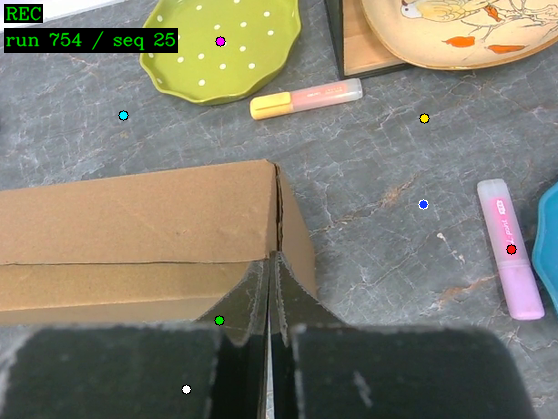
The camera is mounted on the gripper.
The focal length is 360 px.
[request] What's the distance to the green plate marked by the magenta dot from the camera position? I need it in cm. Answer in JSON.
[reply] {"value_cm": 41.9}
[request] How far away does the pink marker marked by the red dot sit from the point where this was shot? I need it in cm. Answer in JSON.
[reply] {"value_cm": 28.9}
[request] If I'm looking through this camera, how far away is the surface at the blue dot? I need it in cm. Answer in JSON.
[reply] {"value_cm": 33.0}
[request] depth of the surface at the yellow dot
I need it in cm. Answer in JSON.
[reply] {"value_cm": 35.4}
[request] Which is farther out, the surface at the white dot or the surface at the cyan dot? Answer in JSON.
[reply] {"value": "surface at the cyan dot"}
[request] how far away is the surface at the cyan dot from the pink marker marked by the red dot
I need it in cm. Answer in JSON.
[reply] {"value_cm": 42.8}
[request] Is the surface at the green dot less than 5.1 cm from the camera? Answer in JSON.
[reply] {"value": false}
